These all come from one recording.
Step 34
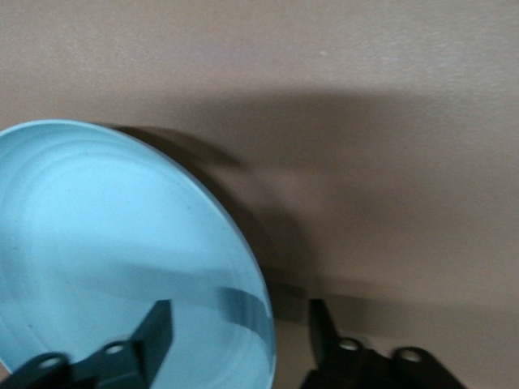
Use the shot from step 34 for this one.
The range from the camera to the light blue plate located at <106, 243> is 181 mm.
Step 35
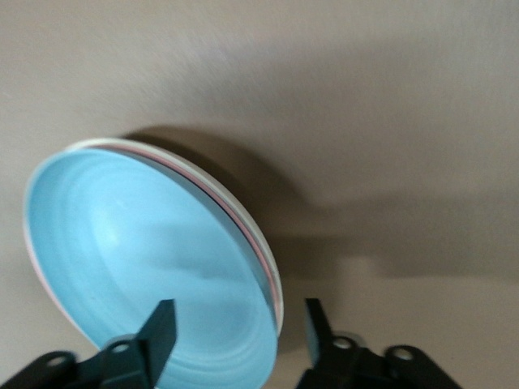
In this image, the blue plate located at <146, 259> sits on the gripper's left.
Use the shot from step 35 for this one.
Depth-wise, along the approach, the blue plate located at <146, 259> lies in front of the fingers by 44 mm.
